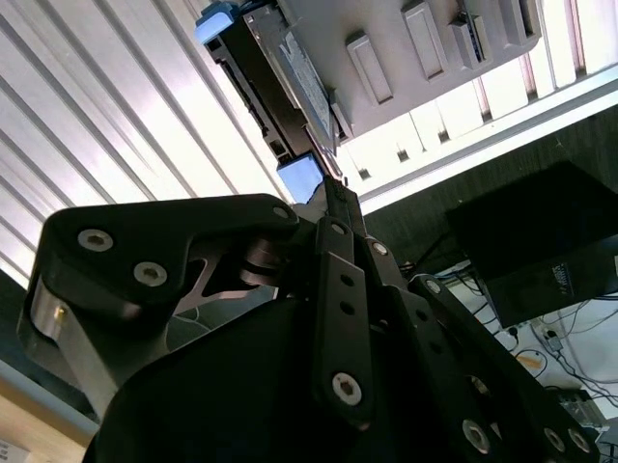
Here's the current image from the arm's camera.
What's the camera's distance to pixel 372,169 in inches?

Roughly 14.4 in

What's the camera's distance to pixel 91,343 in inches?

Roughly 2.7 in

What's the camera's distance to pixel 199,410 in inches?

Roughly 2.3 in

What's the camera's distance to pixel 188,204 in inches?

Roughly 3.8 in

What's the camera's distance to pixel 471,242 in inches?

Roughly 46.2 in

